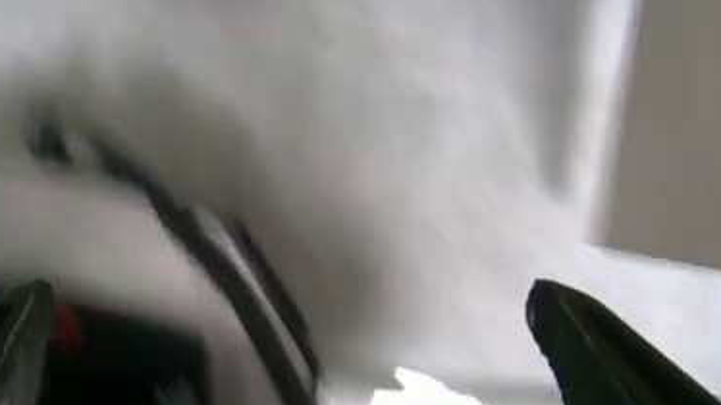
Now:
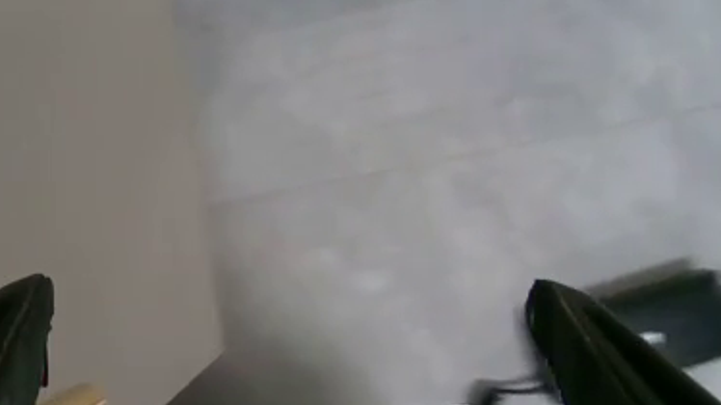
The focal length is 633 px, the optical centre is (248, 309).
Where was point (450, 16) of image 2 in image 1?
out of view
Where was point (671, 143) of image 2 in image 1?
out of view
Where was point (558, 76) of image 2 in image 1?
out of view
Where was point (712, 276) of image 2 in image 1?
out of view
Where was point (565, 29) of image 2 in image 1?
out of view
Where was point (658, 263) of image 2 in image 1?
out of view
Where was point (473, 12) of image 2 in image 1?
out of view
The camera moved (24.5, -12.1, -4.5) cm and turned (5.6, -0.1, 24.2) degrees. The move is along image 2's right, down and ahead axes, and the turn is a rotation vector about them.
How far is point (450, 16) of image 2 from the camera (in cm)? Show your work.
Match in image 1: out of view, so can't triangulate
Depth ~ 72.1 cm
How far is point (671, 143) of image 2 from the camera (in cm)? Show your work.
Match in image 1: out of view, so can't triangulate
Depth ~ 69.7 cm
